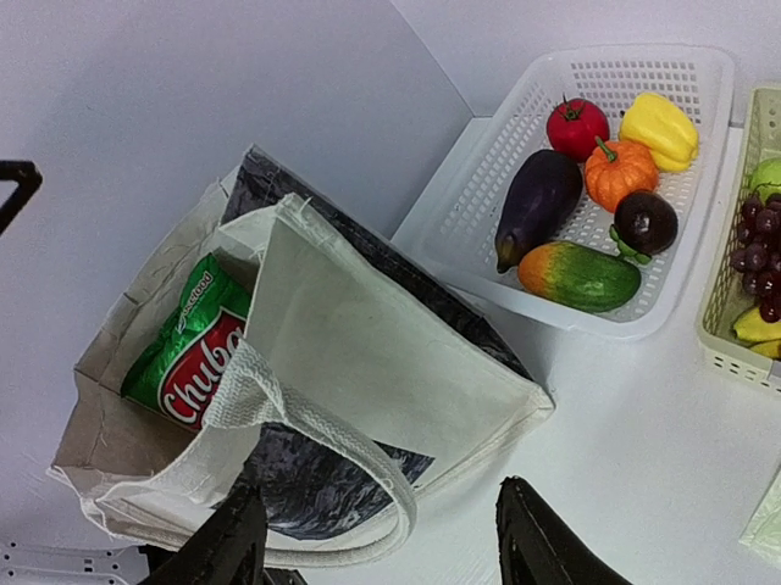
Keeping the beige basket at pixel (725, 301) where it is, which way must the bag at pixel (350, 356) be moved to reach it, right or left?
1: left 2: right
2: right
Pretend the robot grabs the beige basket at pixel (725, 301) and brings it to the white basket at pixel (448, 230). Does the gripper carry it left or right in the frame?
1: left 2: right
1: left
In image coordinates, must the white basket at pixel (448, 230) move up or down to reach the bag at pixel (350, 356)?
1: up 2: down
2: down
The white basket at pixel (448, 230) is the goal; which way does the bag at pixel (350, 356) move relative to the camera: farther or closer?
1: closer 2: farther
2: farther
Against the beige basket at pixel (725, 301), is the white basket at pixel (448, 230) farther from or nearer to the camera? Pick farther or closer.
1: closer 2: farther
2: farther
